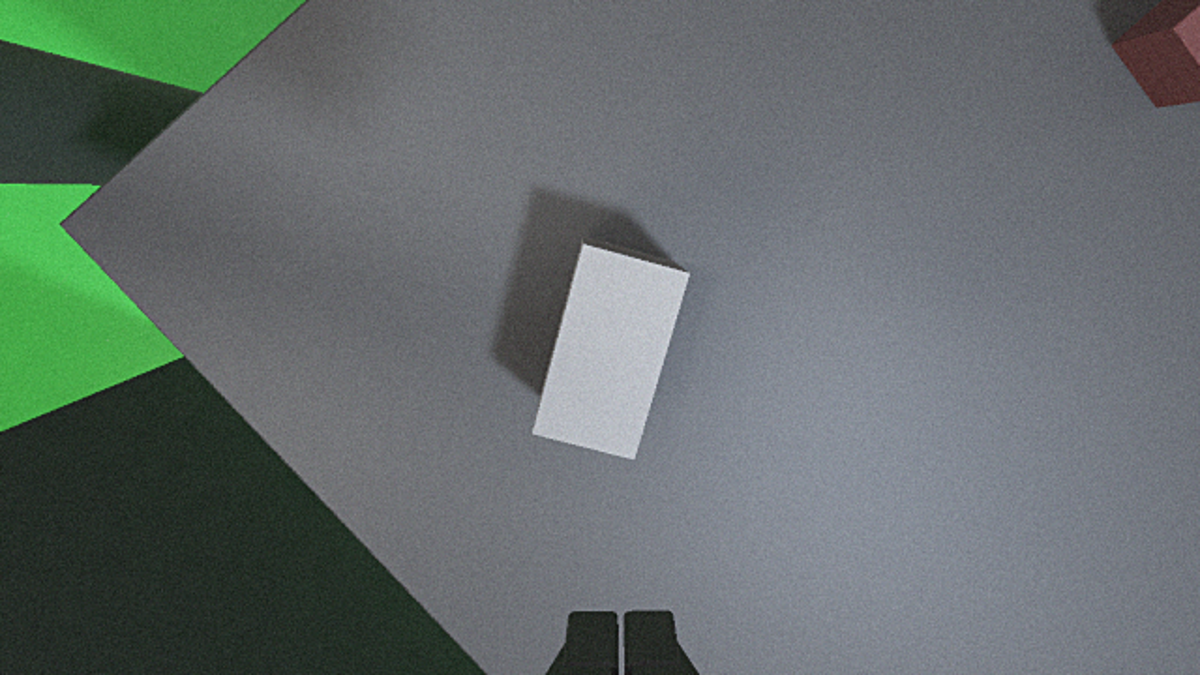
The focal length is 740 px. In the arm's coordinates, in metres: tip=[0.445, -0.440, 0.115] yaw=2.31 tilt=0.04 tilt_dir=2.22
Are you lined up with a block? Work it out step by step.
Block: at (610, 347)
Going straight down, the gripper lands at: (599, 370)
Offset right in the image: about 0.006 m
Offset up in the image: about 0.011 m
Image right, in the arm's axes = (cos(yaw), sin(yaw)) = (cos(2.31), sin(2.31)) = (-0.674, 0.739)
Image up, in the arm's axes = (-sin(yaw), cos(yaw)) = (-0.739, -0.674)
Move = offset right * image right + offset up * image up = 0.006 * (-0.674, 0.739) + 0.011 * (-0.739, -0.674) = (-0.012, -0.003) m
New position = tip + move = (0.445, -0.440) + (-0.012, -0.003) = (0.433, -0.443) m
Distance to move = sqrt((-0.012)^2 + (-0.003)^2) = 0.012 m
Lined up (within 0.02 m)? 0.012 < 0.02, so yes
